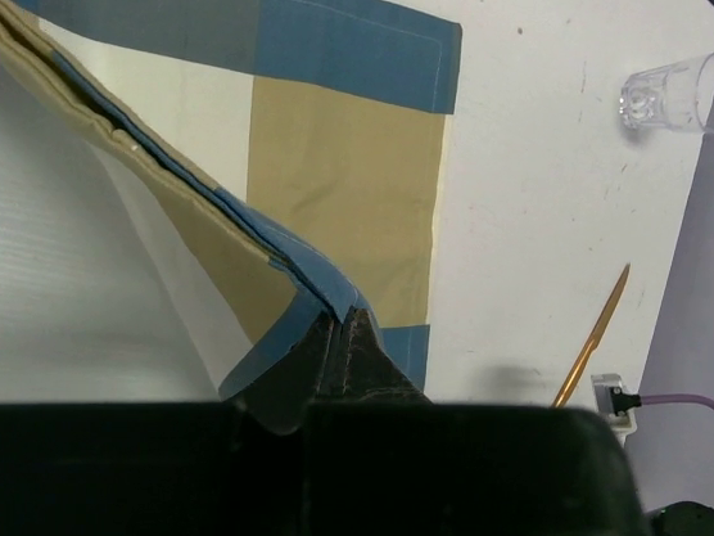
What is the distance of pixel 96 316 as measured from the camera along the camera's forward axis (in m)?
0.344

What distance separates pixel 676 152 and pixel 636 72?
143mm

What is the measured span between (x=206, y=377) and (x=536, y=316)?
369mm

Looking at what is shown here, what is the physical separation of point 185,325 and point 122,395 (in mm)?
64

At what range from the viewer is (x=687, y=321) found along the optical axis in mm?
714

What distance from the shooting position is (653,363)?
0.742 meters

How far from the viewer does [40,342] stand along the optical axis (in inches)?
12.99

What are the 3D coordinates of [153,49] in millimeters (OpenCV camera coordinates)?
(-135, -145, 332)

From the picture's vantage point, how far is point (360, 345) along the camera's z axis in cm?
10.9

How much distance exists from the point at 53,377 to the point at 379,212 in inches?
10.81

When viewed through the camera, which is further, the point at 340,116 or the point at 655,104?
the point at 655,104

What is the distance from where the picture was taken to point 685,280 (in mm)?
723

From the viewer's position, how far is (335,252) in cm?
42.7

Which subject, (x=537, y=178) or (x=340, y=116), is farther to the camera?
(x=537, y=178)

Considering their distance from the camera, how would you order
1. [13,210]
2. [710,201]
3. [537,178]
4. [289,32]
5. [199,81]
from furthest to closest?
[710,201] > [537,178] > [289,32] > [199,81] > [13,210]

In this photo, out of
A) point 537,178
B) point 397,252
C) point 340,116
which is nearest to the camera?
point 340,116

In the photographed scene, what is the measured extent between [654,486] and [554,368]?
0.307m

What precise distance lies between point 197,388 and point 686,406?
0.679m

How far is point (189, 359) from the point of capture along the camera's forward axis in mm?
381

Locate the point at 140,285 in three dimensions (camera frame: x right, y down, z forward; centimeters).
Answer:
(-15.2, 1.3, 35.5)

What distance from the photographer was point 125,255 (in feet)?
1.136

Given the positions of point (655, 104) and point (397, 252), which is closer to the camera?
point (397, 252)

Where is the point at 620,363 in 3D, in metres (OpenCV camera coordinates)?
(0.360, 0.129, 0.679)
